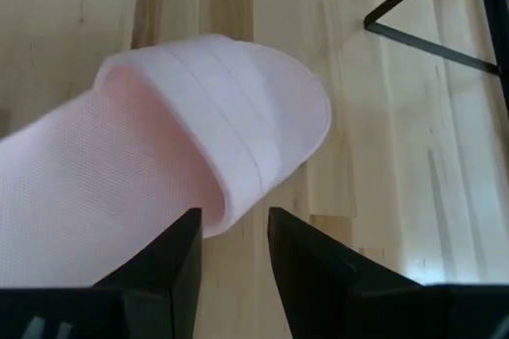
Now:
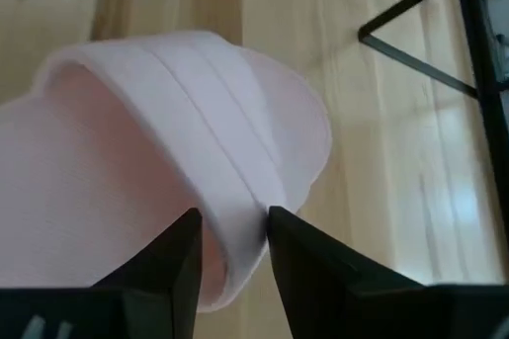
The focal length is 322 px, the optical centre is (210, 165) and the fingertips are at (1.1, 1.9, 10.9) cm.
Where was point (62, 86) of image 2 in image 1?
[113, 84]
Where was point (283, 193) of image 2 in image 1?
[279, 162]
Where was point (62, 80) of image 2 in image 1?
[112, 79]
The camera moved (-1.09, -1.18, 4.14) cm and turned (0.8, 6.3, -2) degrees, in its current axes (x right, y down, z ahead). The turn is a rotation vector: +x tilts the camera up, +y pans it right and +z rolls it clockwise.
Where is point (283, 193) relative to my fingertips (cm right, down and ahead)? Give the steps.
Same point in image 1: (279, 162)
Lens distortion: small
Without the rotation = (279, 162) rotated by (-0.8, -6.3, 2) degrees = (243, 168)
Disparity in x = 243 - 283 = -40 px
Pixels from centre = 243 - 210 = 33 px
Depth = (focal length × move right - pixels from centre × move ahead) / disparity = (322 × (-1.09) - 33 × 4.14) / (-40) = (-350.98 - 136.62) / (-40) = -487.6 / (-40) = 12.2 cm
Right of the camera = (x - centre x) × depth / focal length = (283 - 210) × 12.2 / 322 = 2.8 cm
Down from the camera = (y - centre y) × depth / focal length = (193 - 165) × 12.2 / 322 = 1.1 cm
From the fingertips = (right, down, depth) - fingertips = (2.8, 1.1, 12.2) - (1.1, 1.9, 10.9) = (1.7, -0.8, 1.3) cm
Between the fingers? maybe
